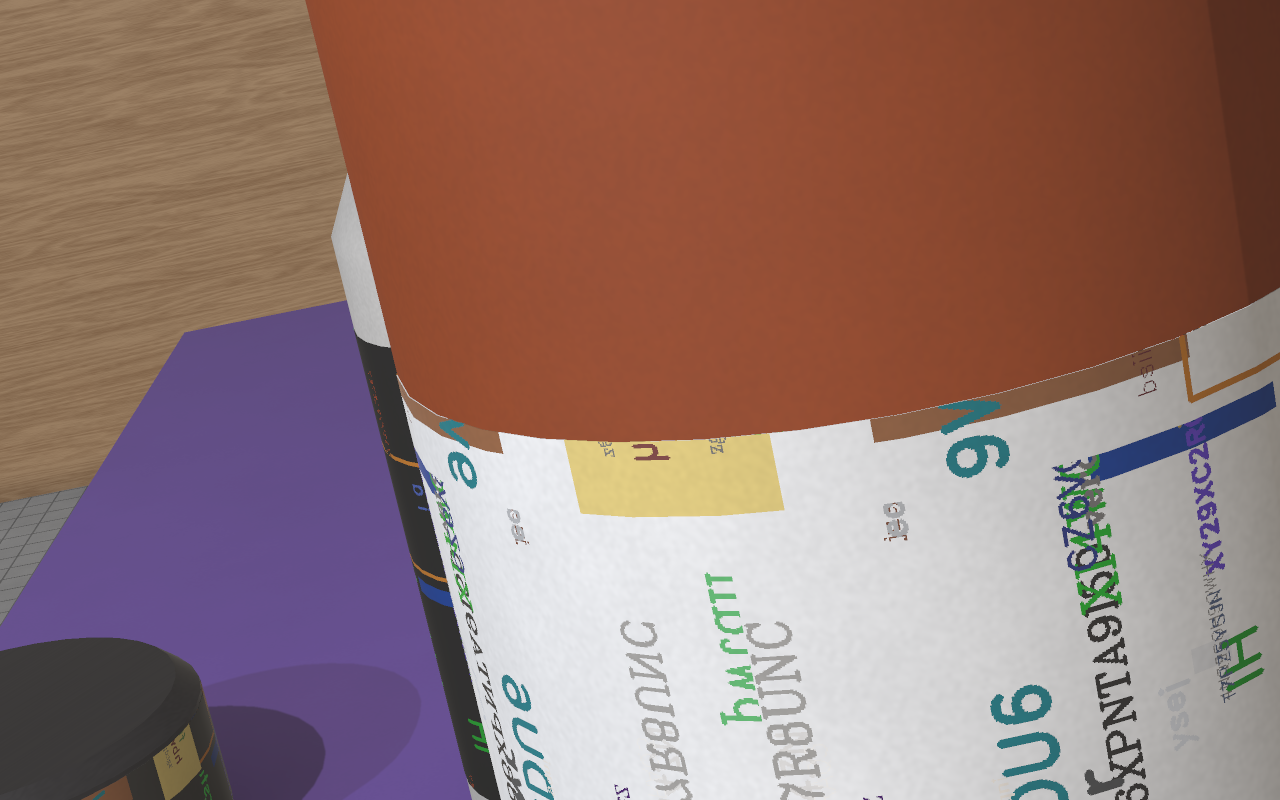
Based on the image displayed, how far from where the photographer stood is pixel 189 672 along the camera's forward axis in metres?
0.508

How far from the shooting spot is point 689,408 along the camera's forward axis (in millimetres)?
195

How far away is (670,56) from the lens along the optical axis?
185 mm

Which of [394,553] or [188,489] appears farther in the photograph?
[188,489]

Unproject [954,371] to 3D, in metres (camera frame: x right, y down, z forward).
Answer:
(0.024, -0.002, 0.191)

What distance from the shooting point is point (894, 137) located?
185 mm

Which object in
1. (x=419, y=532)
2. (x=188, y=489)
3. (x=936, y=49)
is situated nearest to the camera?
(x=936, y=49)

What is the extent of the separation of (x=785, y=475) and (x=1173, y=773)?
1.61 inches

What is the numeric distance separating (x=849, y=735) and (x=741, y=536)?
0.061 feet

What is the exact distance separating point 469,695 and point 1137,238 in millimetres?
282

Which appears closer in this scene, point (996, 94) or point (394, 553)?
point (996, 94)

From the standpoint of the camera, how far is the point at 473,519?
0.217 metres

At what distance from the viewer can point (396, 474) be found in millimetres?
452

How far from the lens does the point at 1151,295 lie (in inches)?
7.62

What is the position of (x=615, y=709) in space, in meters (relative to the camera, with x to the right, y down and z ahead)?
(-0.002, 0.026, 0.210)

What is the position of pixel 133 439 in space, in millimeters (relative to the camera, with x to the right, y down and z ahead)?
(-158, 12, 794)

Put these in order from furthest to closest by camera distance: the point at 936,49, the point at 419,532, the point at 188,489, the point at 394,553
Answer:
1. the point at 188,489
2. the point at 394,553
3. the point at 419,532
4. the point at 936,49

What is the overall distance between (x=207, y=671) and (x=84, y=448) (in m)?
2.464

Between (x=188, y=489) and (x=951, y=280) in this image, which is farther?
(x=188, y=489)

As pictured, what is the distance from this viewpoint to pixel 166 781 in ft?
1.578

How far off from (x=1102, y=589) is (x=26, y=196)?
2815 mm

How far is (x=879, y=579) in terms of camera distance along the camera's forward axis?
0.196 m

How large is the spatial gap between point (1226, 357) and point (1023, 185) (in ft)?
0.079
